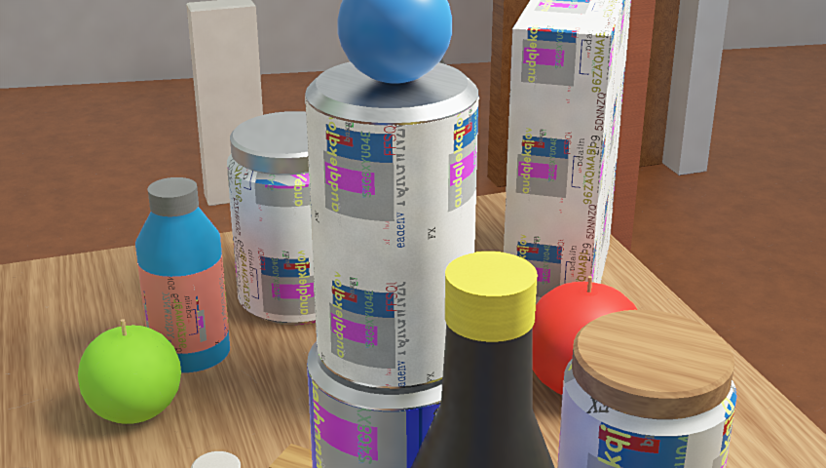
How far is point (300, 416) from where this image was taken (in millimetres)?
681

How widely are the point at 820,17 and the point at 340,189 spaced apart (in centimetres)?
425.5

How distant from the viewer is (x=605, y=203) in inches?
30.43

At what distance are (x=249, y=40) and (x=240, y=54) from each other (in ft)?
0.143

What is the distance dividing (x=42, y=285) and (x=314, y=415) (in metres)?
0.419

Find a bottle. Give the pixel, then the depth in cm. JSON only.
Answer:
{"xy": [183, 275], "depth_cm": 69.1}

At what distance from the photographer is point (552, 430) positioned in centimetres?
66.8

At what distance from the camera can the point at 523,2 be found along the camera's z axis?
2.921 metres

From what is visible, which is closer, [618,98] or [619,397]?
[619,397]

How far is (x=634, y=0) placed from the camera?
185.0 cm

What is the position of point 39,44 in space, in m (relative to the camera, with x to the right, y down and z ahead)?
(-1.284, -0.651, 3.837)

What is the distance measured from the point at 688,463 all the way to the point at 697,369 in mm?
43

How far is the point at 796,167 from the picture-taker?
3274 millimetres

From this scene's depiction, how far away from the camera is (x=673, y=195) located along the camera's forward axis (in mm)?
3100

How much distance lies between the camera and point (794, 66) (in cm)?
408.8

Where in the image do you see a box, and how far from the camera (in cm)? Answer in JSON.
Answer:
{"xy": [564, 136], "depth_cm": 68.5}

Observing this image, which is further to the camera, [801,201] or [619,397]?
[801,201]

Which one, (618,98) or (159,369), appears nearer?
(159,369)

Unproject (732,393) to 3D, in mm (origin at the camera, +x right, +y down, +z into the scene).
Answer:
(149, 74, 522)
